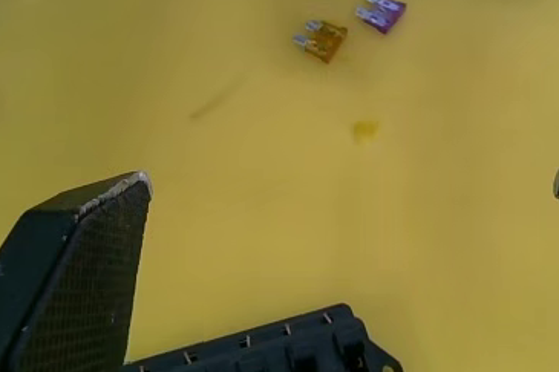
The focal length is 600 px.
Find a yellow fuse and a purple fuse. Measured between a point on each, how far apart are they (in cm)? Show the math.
Yellow fuse: pixel (320, 39), depth ~ 25.4 cm
Purple fuse: pixel (382, 11), depth ~ 26.3 cm
Offset across the image ~ 3.1 cm
Depth offset = 26.3 - 25.4 = 0.9 cm
Total distance = sqrt(offset across the image**2 + depth offset**2) = sqrt(3.1**2 + 0.9**2) = 3.2 cm
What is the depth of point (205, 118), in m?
0.234
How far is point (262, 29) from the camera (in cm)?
25.6
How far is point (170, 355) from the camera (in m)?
0.184
